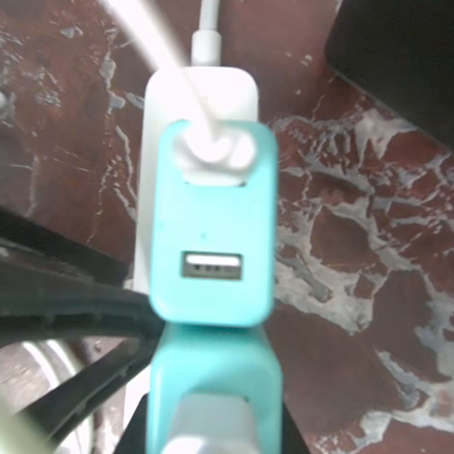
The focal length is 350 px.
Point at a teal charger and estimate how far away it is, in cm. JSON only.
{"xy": [213, 223], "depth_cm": 6.9}
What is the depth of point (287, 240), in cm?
14.1
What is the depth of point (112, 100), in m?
0.151
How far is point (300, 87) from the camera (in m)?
0.146
